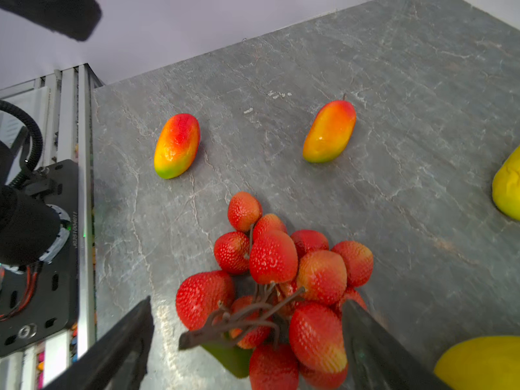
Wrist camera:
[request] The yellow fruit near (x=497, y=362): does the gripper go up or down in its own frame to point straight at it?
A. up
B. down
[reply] B
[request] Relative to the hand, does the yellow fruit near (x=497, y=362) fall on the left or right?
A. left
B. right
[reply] B
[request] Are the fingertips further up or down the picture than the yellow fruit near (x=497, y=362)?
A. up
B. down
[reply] A
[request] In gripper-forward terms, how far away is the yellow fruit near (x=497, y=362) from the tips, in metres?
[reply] 0.016 metres
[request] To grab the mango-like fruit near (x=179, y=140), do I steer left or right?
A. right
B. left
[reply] B
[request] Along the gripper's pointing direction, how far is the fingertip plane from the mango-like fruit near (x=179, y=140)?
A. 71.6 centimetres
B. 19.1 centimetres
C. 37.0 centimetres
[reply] B
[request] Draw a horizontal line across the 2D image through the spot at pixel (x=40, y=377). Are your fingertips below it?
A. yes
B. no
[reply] B
